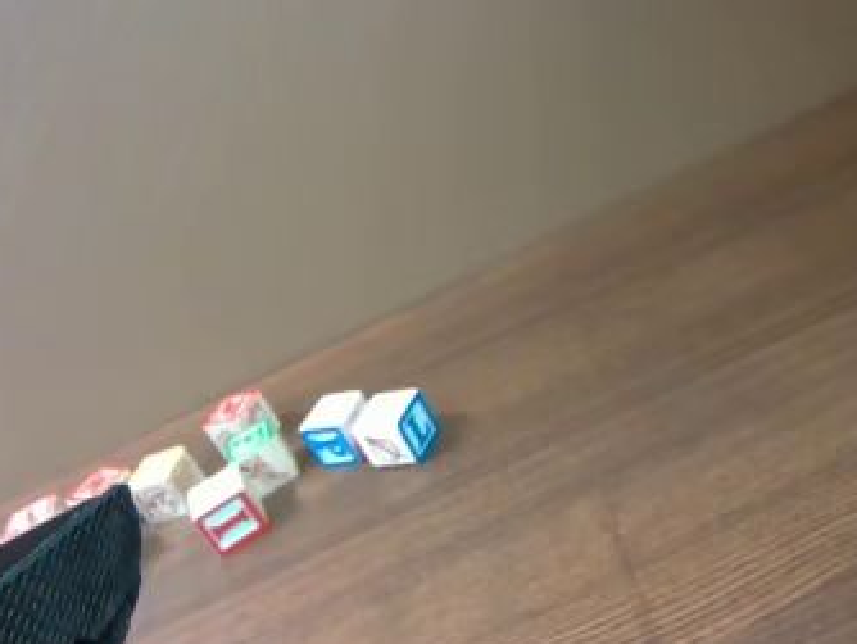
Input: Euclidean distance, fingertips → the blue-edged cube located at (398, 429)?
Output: 36.5 centimeters
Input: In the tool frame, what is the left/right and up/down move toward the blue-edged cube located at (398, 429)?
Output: left by 7.8 centimeters / down by 20.9 centimeters
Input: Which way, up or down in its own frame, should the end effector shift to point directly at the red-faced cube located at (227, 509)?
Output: down
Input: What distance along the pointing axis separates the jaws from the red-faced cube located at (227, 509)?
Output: 26.9 centimeters
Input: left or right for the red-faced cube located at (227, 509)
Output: left
